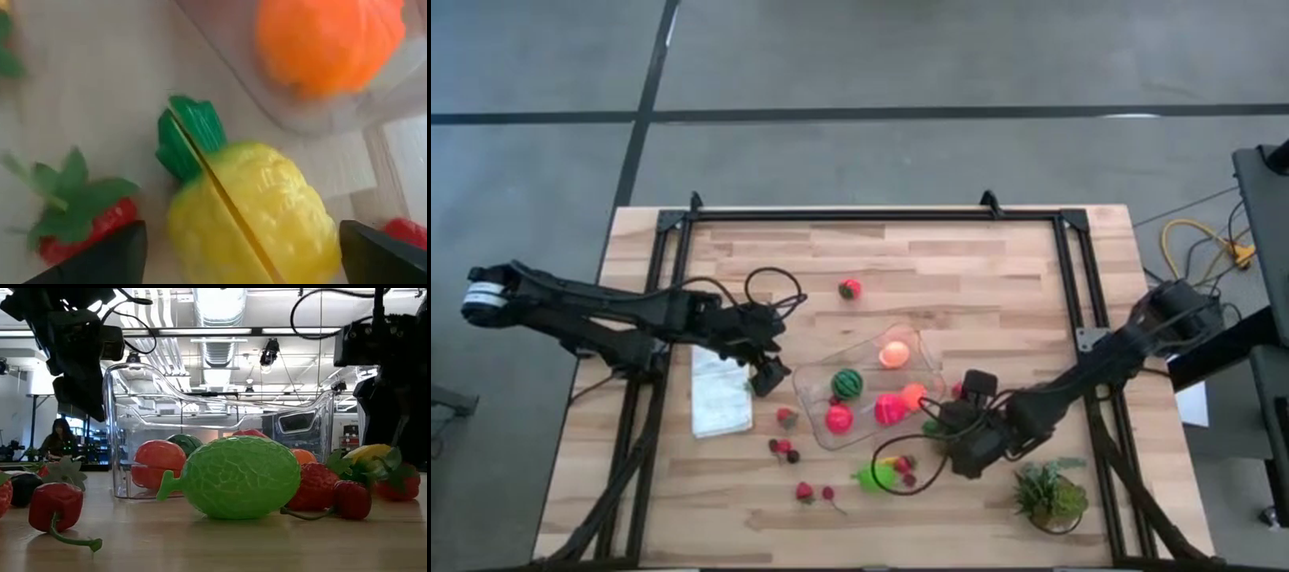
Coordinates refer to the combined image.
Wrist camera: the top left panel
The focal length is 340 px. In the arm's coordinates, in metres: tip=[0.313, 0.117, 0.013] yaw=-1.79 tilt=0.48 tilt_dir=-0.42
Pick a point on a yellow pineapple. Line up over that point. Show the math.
Yellow pineapple: pixel (246, 241)
Going straight down, the gripper lands at: (253, 235)
Offset right in the picture ~ -0.005 m
Offset up in the picture ~ -0.001 m
Picture right, in the arm's axes = (cos(yaw), sin(yaw)) = (cos(-1.79), sin(-1.79)) = (-0.217, -0.976)
Picture up, in the arm's axes = (-sin(yaw), cos(yaw)) = (0.976, -0.217)
Move = offset right * picture right + offset up * picture up = -0.005 * (-0.217, -0.976) + (-0.001) * (0.976, -0.217) = (0.000, 0.005) m
Goal = tip + move = (0.313, 0.117) + (0.000, 0.005) = (0.313, 0.122) m
Length of the move = sqrt(0.000**2 + 0.005**2) = 0.005 m
Lined up already (within 0.02 m)? 0.005 < 0.02, so yes
